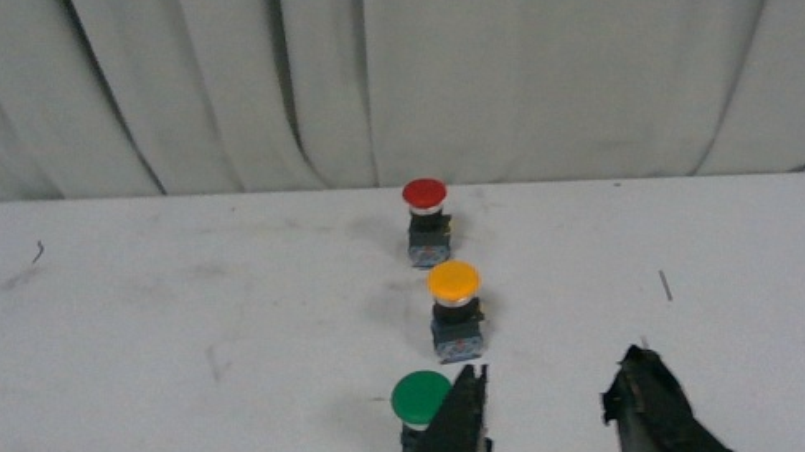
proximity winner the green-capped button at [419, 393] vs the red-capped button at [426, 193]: The green-capped button.
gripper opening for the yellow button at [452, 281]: 35 mm.
